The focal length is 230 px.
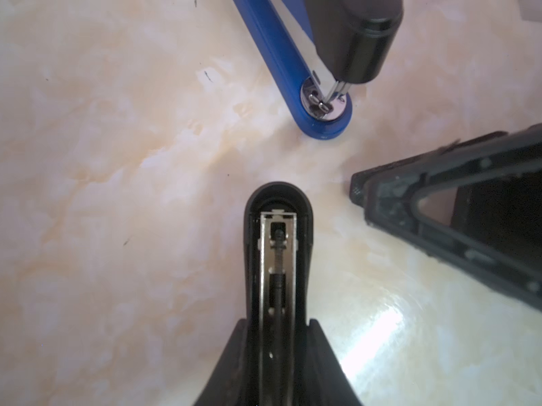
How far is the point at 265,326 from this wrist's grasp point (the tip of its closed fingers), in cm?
1.7

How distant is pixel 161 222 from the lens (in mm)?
125

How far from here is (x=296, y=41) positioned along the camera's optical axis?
0.492 ft

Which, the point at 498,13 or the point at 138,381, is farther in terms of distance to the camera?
the point at 498,13

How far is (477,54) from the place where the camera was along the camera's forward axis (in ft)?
0.540

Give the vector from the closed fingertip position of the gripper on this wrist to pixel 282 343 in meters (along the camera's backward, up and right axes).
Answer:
(0.014, 0.004, 0.002)

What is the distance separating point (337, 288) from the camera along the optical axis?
129mm

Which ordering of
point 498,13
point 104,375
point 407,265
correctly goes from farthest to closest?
1. point 498,13
2. point 407,265
3. point 104,375

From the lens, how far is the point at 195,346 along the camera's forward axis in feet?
0.387

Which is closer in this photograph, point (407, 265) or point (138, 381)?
point (138, 381)

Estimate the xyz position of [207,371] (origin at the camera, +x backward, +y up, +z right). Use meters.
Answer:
(-0.117, -0.080, -0.032)

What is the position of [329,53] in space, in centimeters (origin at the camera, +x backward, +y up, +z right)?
(-9.5, 5.9, 2.5)

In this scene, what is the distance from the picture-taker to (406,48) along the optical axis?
0.158 m

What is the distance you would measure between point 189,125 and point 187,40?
52mm

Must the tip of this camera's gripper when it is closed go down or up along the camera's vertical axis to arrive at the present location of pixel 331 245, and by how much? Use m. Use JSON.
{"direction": "up", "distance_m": 0.027}

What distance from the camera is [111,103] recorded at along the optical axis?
13.1 centimetres

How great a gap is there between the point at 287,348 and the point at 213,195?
0.268 feet

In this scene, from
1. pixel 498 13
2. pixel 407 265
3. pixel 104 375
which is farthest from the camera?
pixel 498 13

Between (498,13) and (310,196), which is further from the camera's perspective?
(498,13)

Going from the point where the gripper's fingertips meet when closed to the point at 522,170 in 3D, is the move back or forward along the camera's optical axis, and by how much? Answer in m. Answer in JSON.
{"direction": "back", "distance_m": 0.033}

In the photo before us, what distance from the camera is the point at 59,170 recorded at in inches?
4.85

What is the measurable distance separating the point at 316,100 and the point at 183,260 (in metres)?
0.113

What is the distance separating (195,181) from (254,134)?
0.142ft

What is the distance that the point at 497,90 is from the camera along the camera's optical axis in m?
0.162

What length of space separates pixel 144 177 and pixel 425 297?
17.6 cm

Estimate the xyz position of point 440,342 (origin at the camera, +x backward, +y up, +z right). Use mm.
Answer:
(-132, -77, 100)

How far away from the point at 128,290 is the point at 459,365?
0.190 meters
